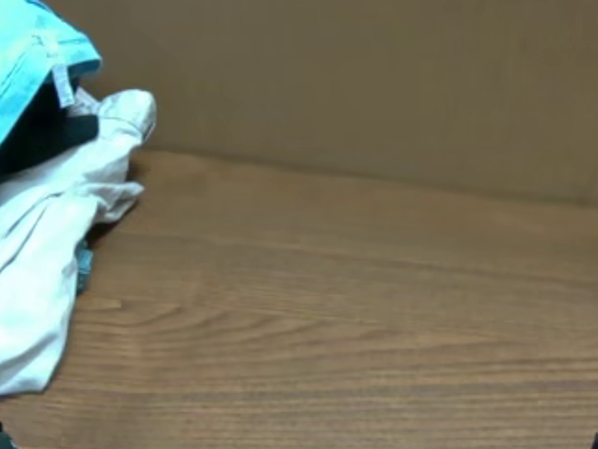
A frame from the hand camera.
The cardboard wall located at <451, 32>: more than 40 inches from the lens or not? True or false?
False.
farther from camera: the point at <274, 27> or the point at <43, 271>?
The point at <274, 27>.
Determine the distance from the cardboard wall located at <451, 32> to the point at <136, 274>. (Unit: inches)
About 13.8 inches.
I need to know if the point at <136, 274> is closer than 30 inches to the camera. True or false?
True.
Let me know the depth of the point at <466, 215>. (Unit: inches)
About 23.1 inches.
